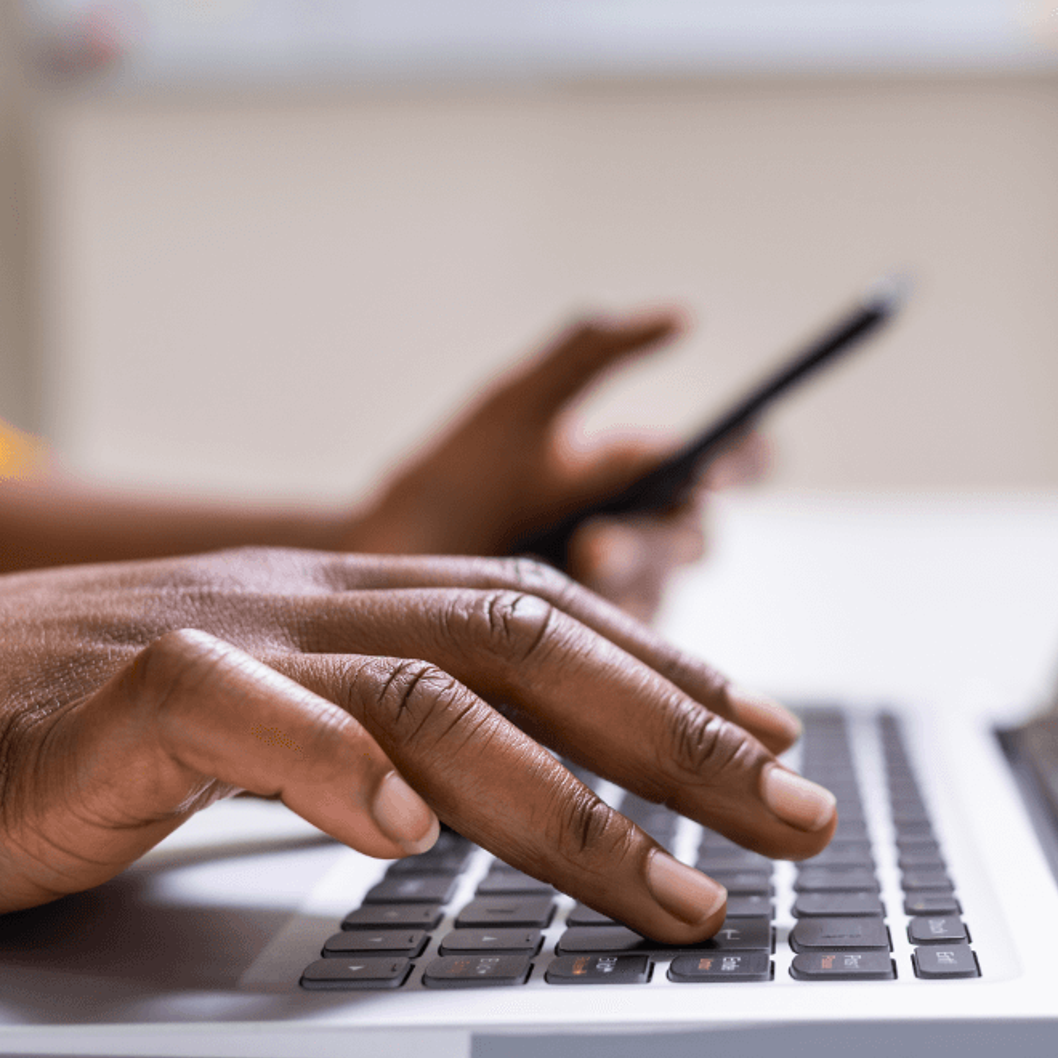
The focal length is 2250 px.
Let me know the depth of the laptop keyboard @ (760, 927). Use cm.
=> approximately 35.1 centimeters
